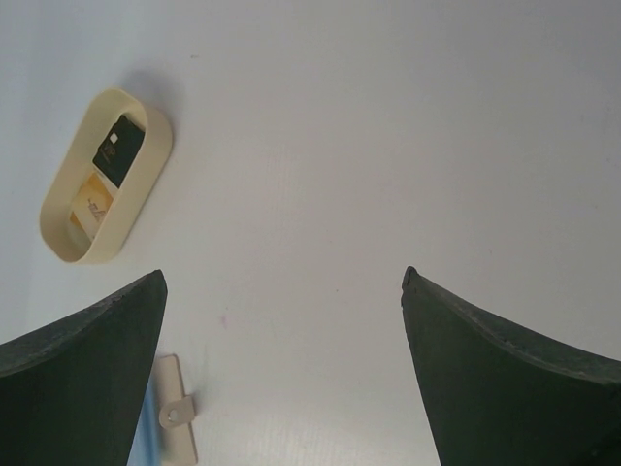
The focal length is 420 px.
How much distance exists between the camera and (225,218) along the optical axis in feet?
1.316

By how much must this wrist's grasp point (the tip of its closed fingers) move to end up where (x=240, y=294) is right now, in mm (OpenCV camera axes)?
(-56, 40, 238)

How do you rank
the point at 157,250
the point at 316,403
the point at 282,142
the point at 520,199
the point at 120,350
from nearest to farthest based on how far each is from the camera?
the point at 120,350 → the point at 520,199 → the point at 316,403 → the point at 282,142 → the point at 157,250

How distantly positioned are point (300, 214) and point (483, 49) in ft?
0.630

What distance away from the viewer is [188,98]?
43.5cm

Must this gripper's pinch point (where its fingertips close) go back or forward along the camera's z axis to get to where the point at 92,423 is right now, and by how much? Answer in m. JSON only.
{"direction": "back", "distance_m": 0.059}

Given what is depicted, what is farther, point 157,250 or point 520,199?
point 157,250

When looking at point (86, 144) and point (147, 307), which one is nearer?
point (147, 307)

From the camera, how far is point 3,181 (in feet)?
1.826

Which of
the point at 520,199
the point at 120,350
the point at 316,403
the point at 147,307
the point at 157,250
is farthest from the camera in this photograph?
the point at 157,250

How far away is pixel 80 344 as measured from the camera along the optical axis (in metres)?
0.084

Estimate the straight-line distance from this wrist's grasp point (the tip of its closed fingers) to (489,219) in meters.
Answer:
0.215

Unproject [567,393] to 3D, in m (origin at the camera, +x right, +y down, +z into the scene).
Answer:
(0.038, 0.024, 0.064)

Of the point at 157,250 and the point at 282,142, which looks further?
the point at 157,250

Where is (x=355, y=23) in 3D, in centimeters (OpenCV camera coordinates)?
(3.9, -18.3, 36.7)

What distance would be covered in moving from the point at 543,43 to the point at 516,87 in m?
0.035

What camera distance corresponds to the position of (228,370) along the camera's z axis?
1.262ft

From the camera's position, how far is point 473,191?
0.317 meters

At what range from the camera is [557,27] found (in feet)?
1.001

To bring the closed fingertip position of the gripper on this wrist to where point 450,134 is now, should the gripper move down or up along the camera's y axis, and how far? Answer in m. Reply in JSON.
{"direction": "up", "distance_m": 0.093}

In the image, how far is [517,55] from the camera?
313 mm

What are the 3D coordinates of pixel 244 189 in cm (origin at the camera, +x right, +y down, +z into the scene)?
(-6.4, -4.1, 39.6)

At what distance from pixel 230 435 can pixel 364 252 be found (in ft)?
0.680

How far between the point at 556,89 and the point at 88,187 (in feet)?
1.515

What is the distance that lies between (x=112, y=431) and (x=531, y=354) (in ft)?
0.318

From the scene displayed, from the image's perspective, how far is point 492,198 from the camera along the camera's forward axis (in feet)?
1.019
